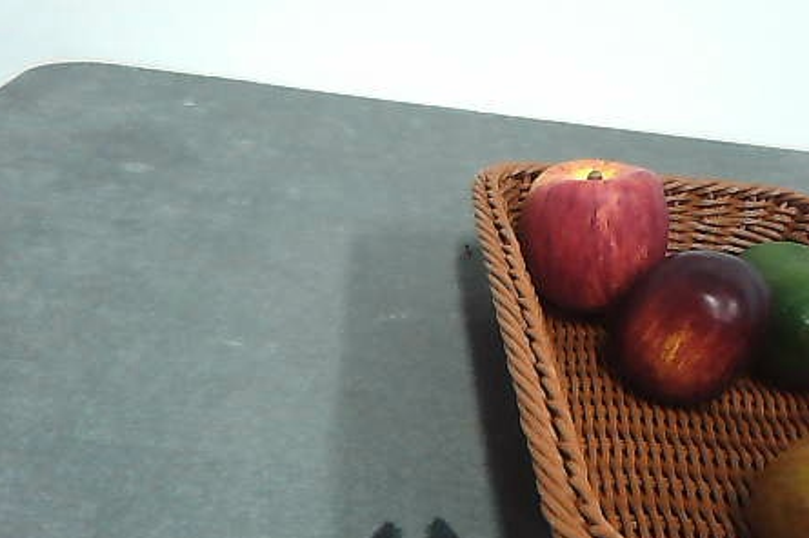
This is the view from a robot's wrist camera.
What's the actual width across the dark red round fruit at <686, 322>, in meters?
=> Approximately 0.069 m.
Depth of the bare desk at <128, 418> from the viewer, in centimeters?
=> The camera is 32.3 cm from the bare desk at <128, 418>.
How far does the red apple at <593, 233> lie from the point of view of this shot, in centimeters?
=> The red apple at <593, 233> sits about 37.0 cm away.
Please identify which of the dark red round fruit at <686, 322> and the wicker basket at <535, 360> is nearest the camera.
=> Looks like the wicker basket.
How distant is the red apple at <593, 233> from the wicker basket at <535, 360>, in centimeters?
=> Looks like 11.5 cm.
